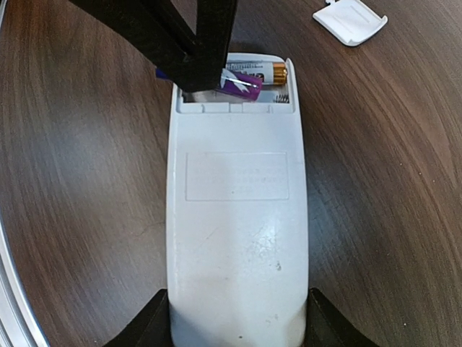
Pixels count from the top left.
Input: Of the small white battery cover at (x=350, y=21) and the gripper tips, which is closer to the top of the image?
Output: the small white battery cover at (x=350, y=21)
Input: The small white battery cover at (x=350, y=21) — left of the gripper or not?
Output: no
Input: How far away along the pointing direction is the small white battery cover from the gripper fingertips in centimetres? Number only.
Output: 9.5
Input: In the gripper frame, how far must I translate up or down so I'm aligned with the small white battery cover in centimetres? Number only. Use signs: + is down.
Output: -12.7
